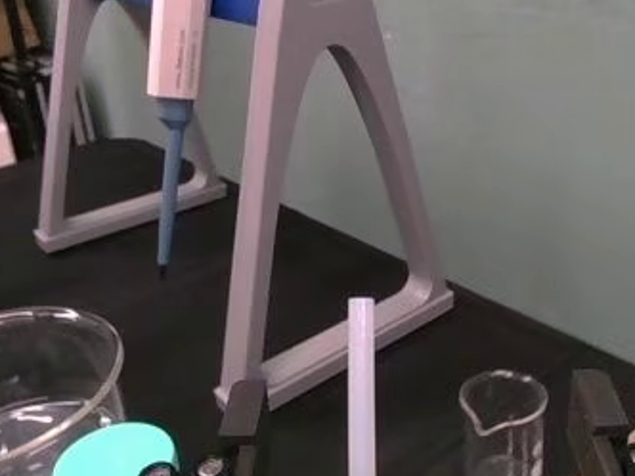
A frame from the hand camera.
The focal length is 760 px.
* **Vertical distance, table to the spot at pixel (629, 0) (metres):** 0.15
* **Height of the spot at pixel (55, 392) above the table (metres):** 0.09
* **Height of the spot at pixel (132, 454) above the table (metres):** 0.12
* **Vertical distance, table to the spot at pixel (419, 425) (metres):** 0.00
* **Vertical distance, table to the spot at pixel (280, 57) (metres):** 0.19
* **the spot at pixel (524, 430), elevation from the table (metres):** 0.04
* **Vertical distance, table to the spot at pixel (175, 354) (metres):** 0.00
